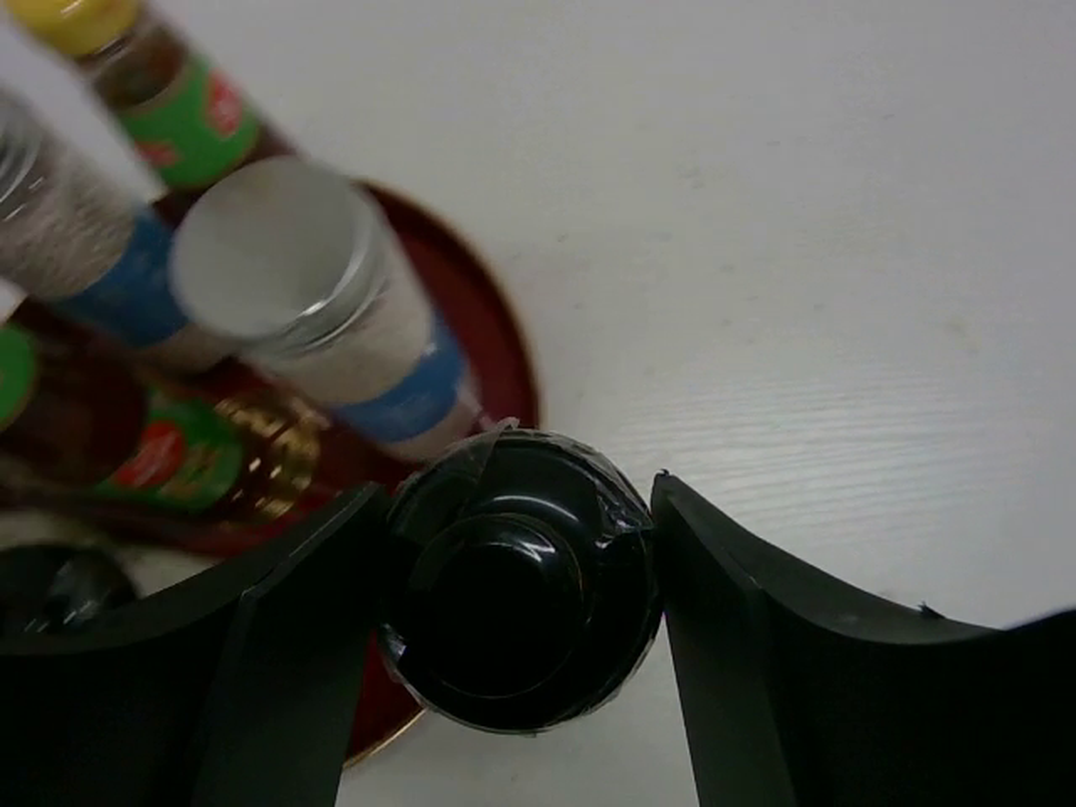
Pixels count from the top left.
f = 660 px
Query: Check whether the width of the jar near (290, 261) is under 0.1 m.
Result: Yes
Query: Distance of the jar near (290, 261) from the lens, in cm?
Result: 17.9 cm
